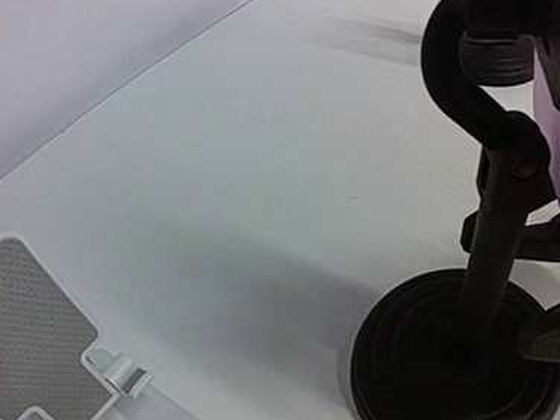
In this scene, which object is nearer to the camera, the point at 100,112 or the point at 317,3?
the point at 100,112

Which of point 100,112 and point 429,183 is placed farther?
point 100,112

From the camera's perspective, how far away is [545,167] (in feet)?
0.464

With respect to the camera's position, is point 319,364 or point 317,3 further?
point 317,3

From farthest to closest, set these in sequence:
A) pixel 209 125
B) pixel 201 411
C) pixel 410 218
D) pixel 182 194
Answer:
pixel 209 125, pixel 182 194, pixel 410 218, pixel 201 411

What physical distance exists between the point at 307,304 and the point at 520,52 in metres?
0.305

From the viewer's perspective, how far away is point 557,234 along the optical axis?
8.32 inches

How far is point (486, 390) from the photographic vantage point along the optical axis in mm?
221

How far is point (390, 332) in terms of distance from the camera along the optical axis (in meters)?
0.253

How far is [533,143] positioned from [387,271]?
0.558 feet

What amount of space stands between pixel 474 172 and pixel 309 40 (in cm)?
24.9

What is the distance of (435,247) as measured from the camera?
0.998 ft

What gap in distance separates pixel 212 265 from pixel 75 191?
0.156 metres

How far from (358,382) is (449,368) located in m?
0.045

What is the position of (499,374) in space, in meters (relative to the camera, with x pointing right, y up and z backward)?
(0.109, -0.081, -0.226)

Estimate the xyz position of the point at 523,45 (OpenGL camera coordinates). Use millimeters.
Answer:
(226, 148, -413)

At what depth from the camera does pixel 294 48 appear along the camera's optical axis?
1.653 ft

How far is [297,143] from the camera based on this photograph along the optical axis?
39.4cm

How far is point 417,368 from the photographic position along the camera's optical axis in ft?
0.771

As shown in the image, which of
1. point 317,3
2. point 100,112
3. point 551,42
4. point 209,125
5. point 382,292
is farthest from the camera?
point 317,3

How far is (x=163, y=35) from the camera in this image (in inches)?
22.15

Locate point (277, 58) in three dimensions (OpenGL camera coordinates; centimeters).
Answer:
(-0.1, 15.2, -49.5)

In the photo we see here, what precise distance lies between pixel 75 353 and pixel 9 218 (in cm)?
23.1
